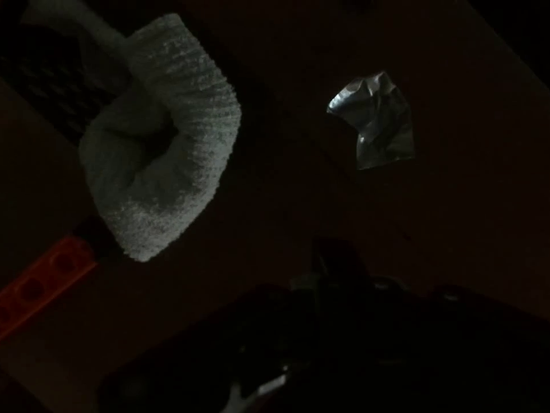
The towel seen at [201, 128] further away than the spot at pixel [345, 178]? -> No
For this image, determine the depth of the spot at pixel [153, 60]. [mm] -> The spot at pixel [153, 60] sits about 209 millimetres away.
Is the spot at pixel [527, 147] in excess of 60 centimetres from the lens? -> No
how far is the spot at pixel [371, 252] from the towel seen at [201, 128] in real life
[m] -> Estimated: 0.211 metres.
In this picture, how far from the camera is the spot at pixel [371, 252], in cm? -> 37.0 centimetres or so.
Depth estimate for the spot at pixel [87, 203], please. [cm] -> Maybe 40.8 centimetres.
